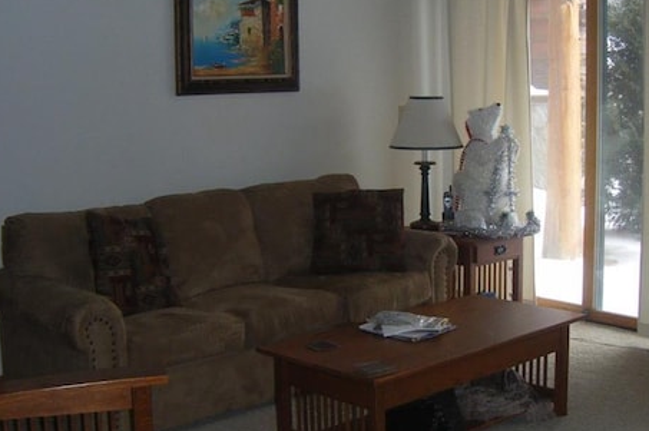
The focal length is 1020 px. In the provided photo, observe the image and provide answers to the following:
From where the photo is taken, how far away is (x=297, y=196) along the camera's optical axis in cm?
535

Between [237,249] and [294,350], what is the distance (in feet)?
4.18

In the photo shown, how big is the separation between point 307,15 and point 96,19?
1.31 m

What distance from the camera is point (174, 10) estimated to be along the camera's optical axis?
16.9 ft

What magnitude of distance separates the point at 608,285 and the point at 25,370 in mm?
3260

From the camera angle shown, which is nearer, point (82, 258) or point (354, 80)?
point (82, 258)

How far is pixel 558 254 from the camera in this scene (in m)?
6.04

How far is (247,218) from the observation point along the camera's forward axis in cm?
510

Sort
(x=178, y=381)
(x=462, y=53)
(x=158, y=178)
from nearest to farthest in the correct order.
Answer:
(x=178, y=381) < (x=158, y=178) < (x=462, y=53)

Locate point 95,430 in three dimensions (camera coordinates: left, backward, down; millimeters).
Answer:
(730, -3284, 686)

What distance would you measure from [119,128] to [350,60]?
1.59m

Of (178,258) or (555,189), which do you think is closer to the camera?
(178,258)

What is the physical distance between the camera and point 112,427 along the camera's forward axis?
325 centimetres

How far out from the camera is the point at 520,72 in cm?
588

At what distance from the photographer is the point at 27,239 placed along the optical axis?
14.4 ft

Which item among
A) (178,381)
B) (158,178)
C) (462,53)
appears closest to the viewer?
(178,381)

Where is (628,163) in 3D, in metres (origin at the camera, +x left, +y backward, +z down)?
(-1.70, -5.64, -0.29)

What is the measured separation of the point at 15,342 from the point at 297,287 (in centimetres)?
132

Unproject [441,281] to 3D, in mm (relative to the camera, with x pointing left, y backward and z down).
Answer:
(-608, -5246, 341)

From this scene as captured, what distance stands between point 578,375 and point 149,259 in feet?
6.86

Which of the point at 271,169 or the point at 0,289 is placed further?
the point at 271,169

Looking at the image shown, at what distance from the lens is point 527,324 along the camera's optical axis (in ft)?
13.5

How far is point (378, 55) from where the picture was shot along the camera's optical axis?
6162mm
